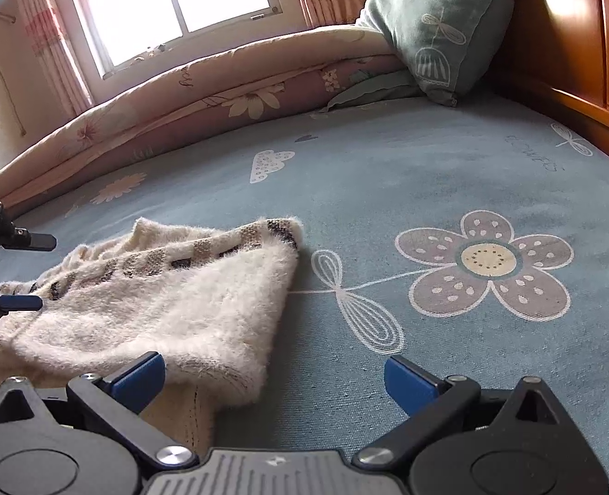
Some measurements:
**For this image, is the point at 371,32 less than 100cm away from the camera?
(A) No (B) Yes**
(B) Yes

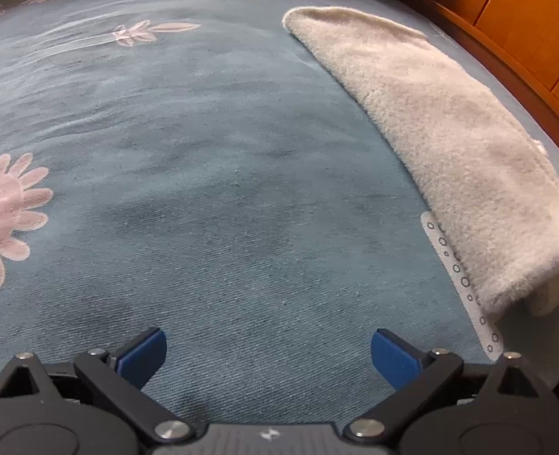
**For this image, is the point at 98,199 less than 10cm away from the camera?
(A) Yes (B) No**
(B) No

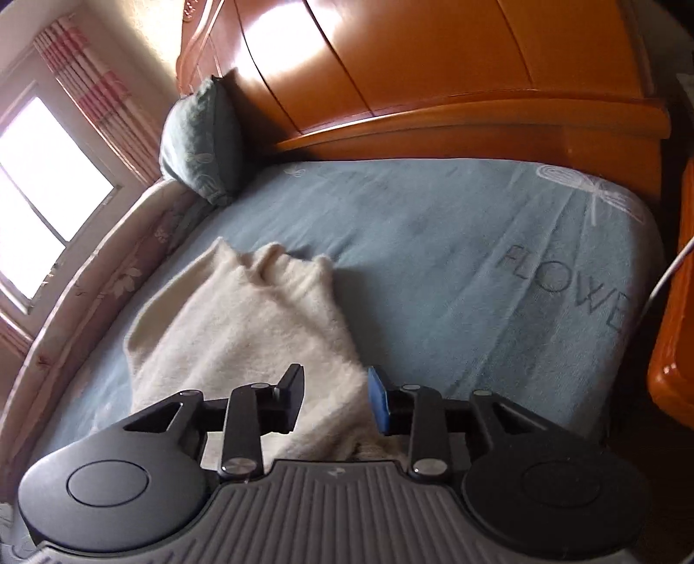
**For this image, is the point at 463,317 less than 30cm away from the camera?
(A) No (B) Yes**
(B) Yes

